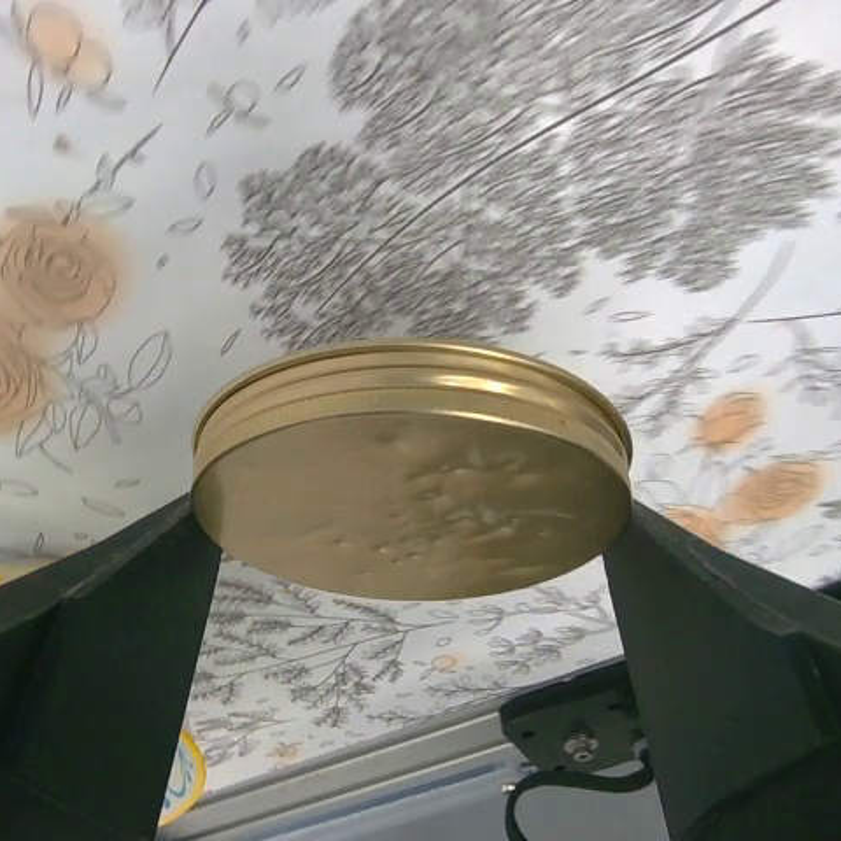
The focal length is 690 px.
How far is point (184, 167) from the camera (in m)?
0.150
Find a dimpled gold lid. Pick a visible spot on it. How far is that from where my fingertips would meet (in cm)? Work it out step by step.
Where the fingertips would meet: pixel (410, 510), depth: about 14.9 cm
Dimpled gold lid: pixel (398, 468), depth: about 11.5 cm
Ahead = object depth - fingertip depth = 11.5 - 14.9 = -3.4 cm
Right of the fingertips: about -0.2 cm
Down from the fingertips: about -1.1 cm
Distance = sqrt(ahead^2 + right^2 + down^2) = sqrt((-3.4)^2 + (-0.2)^2 + (-1.1)^2) = 3.6 cm
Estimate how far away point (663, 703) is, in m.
0.112
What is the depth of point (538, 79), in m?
0.143
